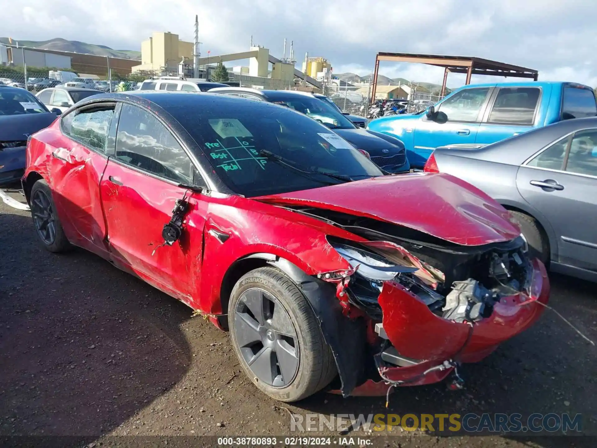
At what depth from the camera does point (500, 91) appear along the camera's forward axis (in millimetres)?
7090

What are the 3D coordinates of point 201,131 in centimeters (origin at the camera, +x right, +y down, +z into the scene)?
(-67, -64, 313)

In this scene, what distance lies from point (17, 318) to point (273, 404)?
7.12 feet

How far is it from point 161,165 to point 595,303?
147 inches

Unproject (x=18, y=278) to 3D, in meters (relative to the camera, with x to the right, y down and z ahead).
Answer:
(-2.50, 0.49, 4.06)

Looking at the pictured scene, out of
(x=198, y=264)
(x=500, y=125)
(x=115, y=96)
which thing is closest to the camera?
(x=198, y=264)

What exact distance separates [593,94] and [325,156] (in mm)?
6284

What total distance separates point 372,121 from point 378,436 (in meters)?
7.61

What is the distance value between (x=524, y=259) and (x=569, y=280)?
2.16 meters

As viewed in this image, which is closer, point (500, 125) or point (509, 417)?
point (509, 417)

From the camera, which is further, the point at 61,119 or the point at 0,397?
the point at 61,119

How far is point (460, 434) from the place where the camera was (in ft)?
7.94

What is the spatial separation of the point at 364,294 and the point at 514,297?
2.56ft

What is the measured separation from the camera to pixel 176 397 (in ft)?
8.63

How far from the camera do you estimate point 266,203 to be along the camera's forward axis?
2695mm

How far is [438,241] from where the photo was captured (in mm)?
2428

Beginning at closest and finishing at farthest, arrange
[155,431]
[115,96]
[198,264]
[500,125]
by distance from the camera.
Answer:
[155,431], [198,264], [115,96], [500,125]

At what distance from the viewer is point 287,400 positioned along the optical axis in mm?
2498

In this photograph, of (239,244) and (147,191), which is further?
(147,191)

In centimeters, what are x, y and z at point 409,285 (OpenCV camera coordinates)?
(55, 31, 225)

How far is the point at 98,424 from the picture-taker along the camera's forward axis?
2410 millimetres

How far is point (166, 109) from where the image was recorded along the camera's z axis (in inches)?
130

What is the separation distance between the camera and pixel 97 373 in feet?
9.23
